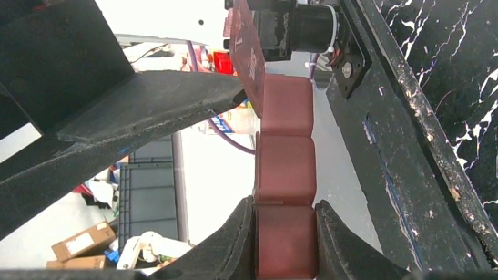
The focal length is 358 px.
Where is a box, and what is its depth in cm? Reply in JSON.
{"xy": [285, 165], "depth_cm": 13.2}
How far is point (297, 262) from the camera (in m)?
0.119
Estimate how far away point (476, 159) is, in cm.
28.4
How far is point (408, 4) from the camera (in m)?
0.353
